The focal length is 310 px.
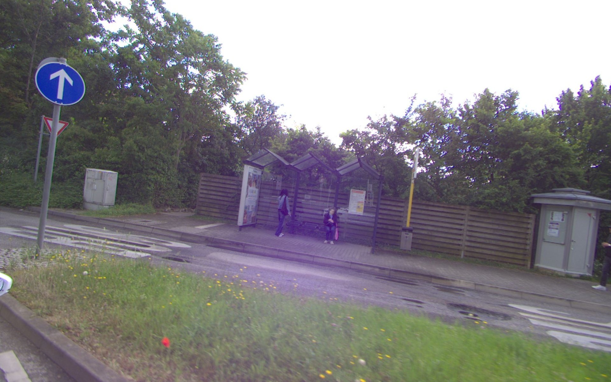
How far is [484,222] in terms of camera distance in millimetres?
10979

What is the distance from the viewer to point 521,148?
11.3 metres

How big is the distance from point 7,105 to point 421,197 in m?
19.4

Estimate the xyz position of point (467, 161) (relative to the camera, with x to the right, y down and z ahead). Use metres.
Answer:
(6.92, -1.57, 13.53)

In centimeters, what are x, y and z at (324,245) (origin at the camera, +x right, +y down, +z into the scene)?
(58, 142, 1016)

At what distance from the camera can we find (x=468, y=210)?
1104 centimetres

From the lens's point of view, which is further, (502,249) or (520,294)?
(502,249)

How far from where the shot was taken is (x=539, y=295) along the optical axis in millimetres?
7321

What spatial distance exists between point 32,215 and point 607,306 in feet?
53.0

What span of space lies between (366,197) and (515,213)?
16.5ft

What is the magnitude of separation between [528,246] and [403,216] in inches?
164

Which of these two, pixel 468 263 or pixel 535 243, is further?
pixel 535 243

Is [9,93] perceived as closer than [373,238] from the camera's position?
No

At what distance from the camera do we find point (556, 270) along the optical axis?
10.1 meters

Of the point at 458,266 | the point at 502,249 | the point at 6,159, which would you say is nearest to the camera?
the point at 458,266

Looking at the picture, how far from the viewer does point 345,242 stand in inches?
448

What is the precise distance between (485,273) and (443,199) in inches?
130

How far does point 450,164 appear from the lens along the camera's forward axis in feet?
40.8

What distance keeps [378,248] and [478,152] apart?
5804mm

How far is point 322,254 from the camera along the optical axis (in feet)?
28.3

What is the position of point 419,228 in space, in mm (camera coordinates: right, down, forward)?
(4094, 1018, 11407)

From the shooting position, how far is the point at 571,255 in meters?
9.95

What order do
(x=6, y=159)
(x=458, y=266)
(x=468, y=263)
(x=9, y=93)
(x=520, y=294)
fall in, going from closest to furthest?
(x=520, y=294), (x=458, y=266), (x=468, y=263), (x=6, y=159), (x=9, y=93)
